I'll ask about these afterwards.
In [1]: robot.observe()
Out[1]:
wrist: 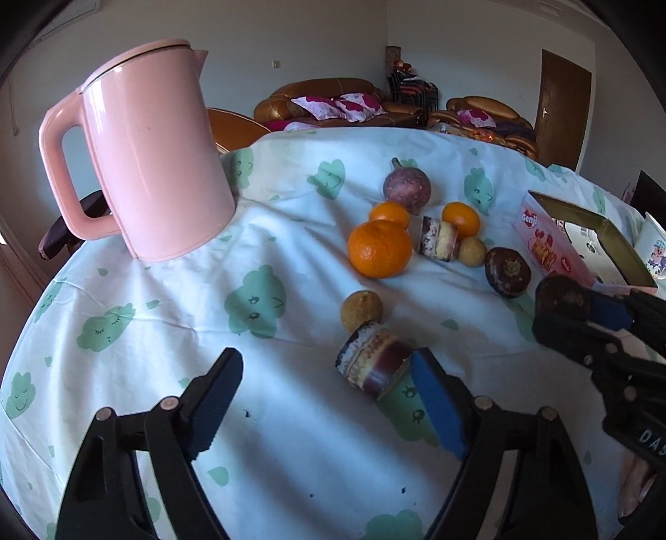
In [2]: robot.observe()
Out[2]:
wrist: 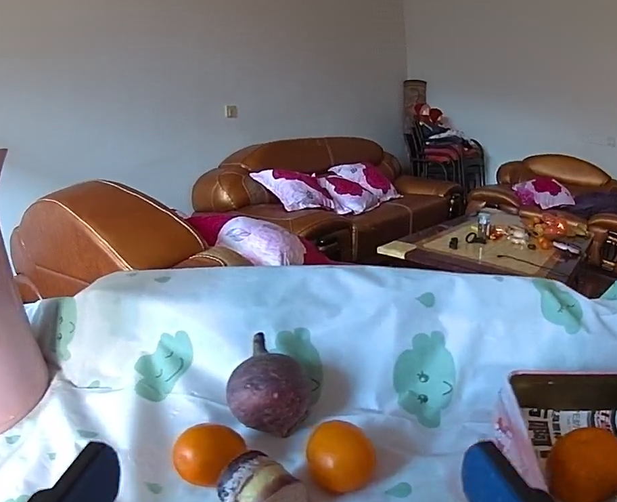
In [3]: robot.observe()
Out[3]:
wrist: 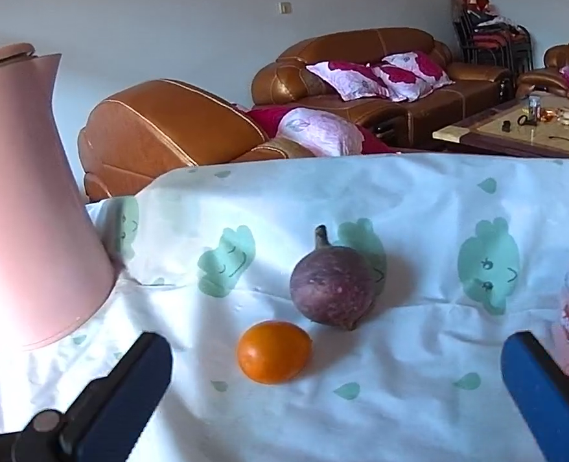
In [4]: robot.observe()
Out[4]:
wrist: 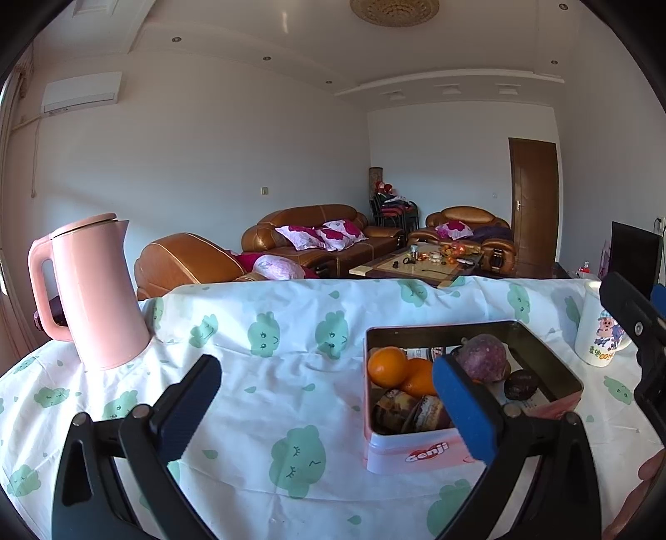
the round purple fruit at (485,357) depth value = 19.0 cm
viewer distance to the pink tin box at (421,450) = 13.5 cm
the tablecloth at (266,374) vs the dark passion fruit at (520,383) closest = the dark passion fruit
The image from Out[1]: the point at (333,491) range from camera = 9.2 cm
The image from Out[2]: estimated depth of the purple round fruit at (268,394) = 22.0 cm
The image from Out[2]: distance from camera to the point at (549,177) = 337.4 cm
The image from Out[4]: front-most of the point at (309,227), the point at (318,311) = the point at (318,311)
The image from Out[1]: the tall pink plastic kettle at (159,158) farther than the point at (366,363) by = 5.3 cm
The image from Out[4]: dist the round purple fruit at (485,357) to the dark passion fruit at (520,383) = 5.4 cm
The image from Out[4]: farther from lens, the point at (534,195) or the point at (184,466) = the point at (534,195)
